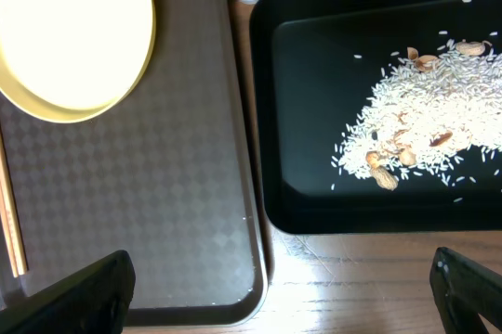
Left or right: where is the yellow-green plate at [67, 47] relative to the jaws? left
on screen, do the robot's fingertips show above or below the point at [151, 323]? above
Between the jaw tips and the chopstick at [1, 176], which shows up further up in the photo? the chopstick at [1, 176]
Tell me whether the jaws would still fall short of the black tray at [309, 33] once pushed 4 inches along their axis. yes
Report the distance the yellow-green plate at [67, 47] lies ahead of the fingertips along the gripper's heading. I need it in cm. about 24.1 centimetres
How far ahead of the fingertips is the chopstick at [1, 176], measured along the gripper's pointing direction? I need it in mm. about 212 millimetres
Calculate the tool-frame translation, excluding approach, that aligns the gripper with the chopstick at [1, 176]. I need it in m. 0.296 metres left; 0.073 metres down
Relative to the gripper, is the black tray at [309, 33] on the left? no
